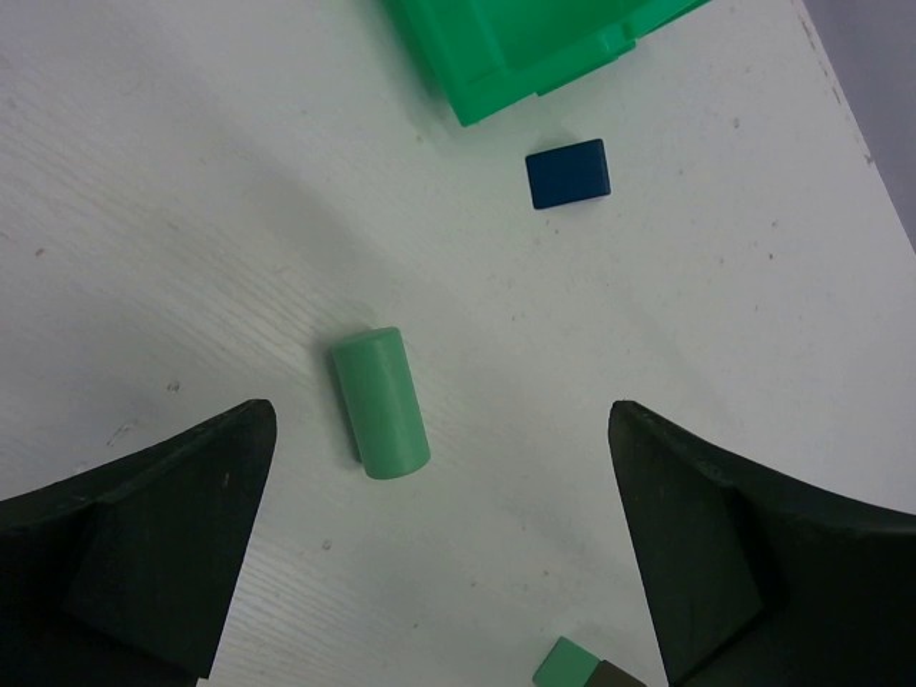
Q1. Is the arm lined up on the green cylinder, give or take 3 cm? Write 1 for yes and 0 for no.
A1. 0

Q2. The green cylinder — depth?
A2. Approx. 22.3 cm

